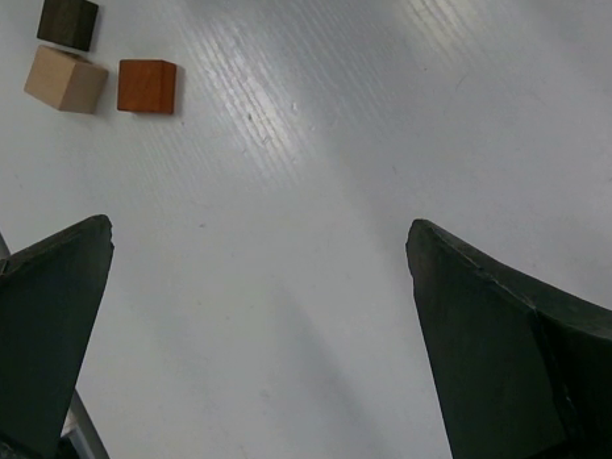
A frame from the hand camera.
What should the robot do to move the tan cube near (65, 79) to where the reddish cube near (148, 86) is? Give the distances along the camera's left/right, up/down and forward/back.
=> Right: 47 millimetres; down: 4 millimetres; back: 1 millimetre.
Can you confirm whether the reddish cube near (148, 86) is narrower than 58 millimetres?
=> Yep.
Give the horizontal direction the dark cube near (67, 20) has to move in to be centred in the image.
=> Right.
